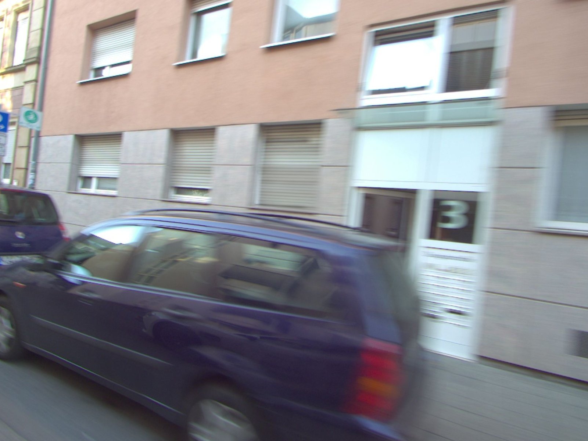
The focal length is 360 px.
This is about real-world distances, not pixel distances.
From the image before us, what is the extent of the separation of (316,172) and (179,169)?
3.18m

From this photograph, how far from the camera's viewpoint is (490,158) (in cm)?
475

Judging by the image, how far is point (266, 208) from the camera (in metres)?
6.11

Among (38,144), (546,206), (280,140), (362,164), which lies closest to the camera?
(546,206)

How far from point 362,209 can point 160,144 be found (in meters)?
4.52

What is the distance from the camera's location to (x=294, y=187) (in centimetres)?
623

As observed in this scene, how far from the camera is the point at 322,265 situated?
6.64 ft

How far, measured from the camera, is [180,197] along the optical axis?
7577 mm

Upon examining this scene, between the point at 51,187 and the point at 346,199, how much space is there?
325 inches

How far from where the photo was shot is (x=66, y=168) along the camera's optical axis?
30.1ft

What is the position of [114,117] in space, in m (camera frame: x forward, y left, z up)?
(8.34, 4.19, 2.31)

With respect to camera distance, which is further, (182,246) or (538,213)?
(538,213)

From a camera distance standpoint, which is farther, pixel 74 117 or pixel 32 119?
pixel 74 117

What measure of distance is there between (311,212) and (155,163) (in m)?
3.83

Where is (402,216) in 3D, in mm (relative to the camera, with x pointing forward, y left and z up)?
(9282, -2723, 94)

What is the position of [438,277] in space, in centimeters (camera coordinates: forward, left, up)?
(492, -193, -74)

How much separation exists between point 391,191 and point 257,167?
7.74 feet

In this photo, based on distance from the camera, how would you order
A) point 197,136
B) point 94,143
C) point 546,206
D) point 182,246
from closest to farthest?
point 182,246, point 546,206, point 197,136, point 94,143

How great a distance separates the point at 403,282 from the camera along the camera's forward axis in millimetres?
2122

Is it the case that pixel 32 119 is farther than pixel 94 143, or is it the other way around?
pixel 94 143

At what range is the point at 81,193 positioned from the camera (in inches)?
360

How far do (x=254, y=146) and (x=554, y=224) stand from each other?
4.44 meters

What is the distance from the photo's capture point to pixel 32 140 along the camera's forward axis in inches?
401
